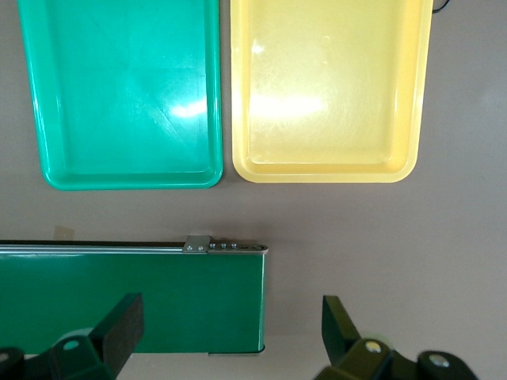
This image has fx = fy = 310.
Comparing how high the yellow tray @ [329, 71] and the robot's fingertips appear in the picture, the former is higher.
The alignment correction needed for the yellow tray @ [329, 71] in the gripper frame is 121 mm to the right and 199 mm up.
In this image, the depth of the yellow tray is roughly 439 mm.
